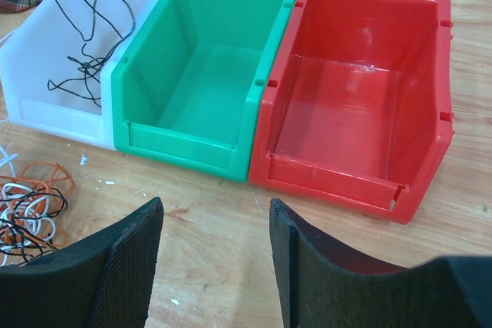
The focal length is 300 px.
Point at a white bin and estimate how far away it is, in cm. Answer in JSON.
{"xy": [52, 112], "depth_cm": 27.5}
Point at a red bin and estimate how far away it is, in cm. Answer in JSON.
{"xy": [355, 124], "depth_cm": 28.3}
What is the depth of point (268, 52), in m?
0.232
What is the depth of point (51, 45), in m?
0.298
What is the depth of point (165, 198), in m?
0.271
